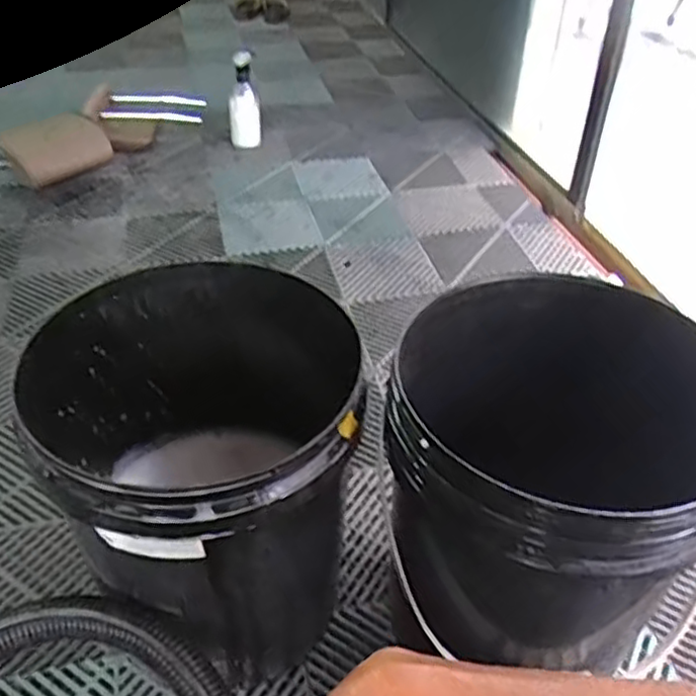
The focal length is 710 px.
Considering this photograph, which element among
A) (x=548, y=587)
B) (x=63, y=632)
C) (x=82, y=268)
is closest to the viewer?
(x=548, y=587)

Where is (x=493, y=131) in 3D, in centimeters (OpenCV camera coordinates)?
(36.9, -55.2, 179.6)

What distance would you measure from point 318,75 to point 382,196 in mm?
734

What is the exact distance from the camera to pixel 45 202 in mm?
1526

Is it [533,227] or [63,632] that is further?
[533,227]

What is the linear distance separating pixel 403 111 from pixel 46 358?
1546 mm

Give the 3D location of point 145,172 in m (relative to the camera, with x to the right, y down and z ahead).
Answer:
(-0.475, -0.411, 1.653)

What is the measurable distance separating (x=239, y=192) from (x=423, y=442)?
1.14 meters

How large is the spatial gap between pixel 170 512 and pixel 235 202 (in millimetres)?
1108

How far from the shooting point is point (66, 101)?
6.372 feet

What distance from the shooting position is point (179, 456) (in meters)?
0.83

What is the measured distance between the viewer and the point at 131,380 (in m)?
0.77

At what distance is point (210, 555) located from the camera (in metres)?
0.59

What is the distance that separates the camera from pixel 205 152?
1739 mm

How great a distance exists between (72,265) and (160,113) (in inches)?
23.82

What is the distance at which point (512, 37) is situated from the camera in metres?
1.79

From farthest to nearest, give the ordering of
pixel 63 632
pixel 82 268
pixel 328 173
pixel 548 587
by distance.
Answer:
pixel 328 173, pixel 82 268, pixel 63 632, pixel 548 587

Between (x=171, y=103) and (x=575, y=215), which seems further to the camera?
(x=171, y=103)

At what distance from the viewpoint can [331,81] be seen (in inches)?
83.25

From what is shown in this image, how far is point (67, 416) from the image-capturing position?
2.277ft

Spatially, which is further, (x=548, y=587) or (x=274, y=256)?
(x=274, y=256)

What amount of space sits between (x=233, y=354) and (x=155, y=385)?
4.00 inches

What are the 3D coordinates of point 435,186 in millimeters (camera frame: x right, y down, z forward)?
(204, -376, 1645)
